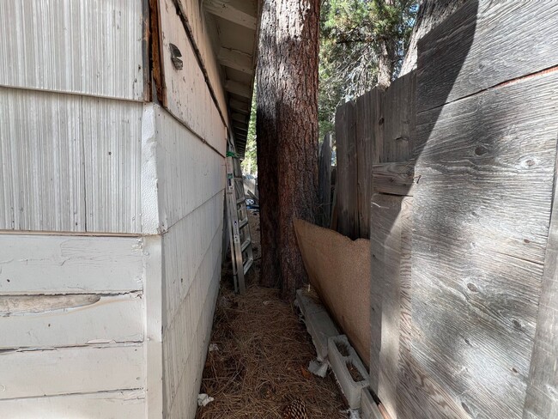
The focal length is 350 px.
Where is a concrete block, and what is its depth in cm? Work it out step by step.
Location: (342, 367)
Endpoints: (336, 336), (360, 406)
Span in the image = √((360 - 336)² + (406 - 336)²) = 74 px
Real span ≈ 24.4 cm
Distance = focal length × real span / span in the image = 350 × 24.4 / 74 = 115.4 cm
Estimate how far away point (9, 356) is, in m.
0.672
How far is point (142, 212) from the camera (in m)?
0.680
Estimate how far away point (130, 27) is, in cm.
65.2
